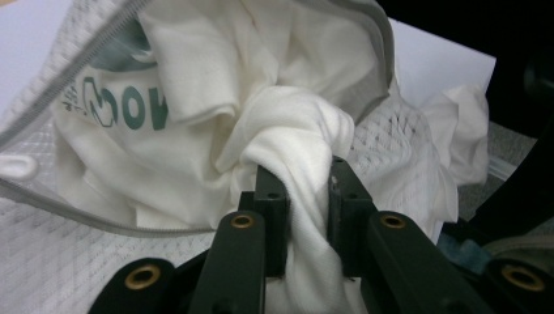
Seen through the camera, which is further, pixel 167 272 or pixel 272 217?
pixel 272 217

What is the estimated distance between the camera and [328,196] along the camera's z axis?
8.9 centimetres

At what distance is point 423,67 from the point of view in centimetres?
32.9

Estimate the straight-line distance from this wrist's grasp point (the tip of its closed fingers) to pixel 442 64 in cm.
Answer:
31.3

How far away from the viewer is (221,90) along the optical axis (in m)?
0.12

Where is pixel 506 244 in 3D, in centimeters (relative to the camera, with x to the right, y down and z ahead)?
(29.3, 11.1, 36.0)

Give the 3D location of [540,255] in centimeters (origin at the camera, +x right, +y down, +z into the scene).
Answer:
(30.3, 11.3, 32.5)

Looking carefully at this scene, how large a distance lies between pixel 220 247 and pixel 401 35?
15.20 inches

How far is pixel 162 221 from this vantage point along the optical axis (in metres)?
0.17

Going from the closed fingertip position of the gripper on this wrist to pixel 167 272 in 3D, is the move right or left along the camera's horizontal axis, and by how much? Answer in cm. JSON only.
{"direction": "left", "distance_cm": 3.0}

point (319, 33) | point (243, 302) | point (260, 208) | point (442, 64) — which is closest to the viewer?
point (243, 302)

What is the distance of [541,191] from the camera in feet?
1.14

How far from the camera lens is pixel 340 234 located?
7.7 centimetres

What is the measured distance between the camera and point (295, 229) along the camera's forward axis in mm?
85

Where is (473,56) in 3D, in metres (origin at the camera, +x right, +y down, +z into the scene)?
(0.243, -0.124, 0.348)

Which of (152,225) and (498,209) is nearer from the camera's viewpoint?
(152,225)

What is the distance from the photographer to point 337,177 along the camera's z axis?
88mm

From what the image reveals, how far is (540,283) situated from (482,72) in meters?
0.36

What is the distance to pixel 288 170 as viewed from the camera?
88 mm

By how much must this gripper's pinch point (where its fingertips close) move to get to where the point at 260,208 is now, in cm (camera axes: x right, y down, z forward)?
(-1.4, 0.7, -3.5)

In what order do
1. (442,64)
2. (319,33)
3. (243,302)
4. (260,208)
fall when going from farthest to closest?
(442,64) > (319,33) > (260,208) > (243,302)

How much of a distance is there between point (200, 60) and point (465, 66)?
1.139 ft

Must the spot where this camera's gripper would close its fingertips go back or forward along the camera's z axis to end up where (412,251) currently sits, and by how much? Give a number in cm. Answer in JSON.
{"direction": "back", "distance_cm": 5.5}

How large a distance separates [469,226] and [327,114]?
428mm

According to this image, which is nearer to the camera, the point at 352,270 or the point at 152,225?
the point at 352,270

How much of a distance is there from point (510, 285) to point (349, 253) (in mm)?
35

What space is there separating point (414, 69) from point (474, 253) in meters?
0.21
